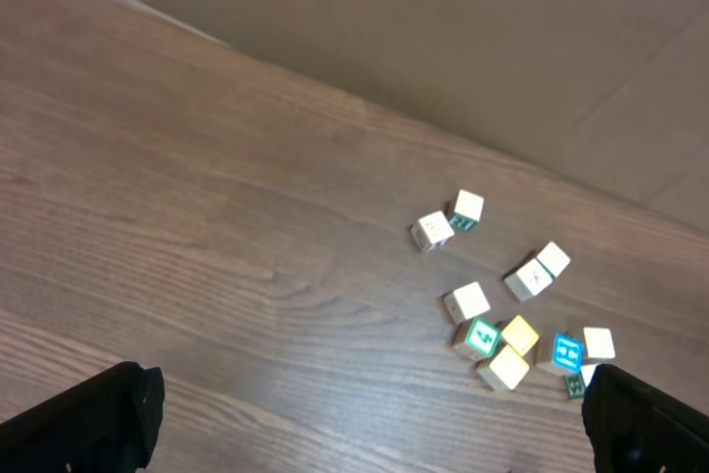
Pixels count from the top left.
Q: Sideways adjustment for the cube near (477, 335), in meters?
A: right by 0.116 meters
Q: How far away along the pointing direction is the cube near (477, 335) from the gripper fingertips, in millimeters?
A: 257 millimeters
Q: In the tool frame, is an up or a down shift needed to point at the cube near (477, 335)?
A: down
